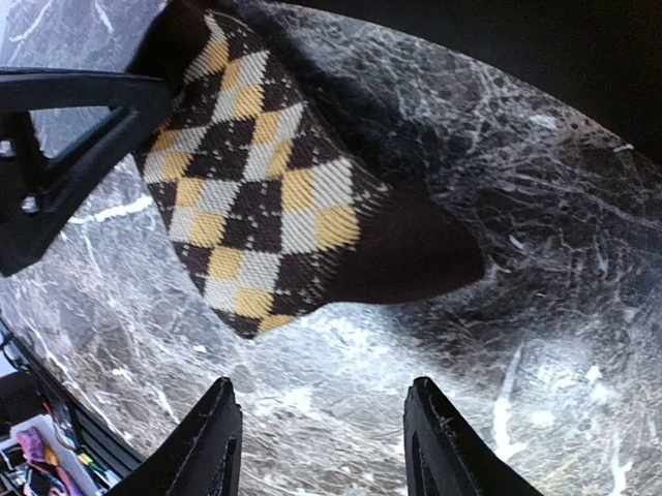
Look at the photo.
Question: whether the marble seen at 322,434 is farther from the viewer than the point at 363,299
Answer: yes

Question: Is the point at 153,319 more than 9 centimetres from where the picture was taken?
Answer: yes

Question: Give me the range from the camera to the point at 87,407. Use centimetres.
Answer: 26.9 centimetres

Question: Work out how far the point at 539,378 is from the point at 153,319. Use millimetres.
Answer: 194 millimetres

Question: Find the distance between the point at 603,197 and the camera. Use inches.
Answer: 3.4 inches

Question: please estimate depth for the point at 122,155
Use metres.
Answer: 0.114 metres

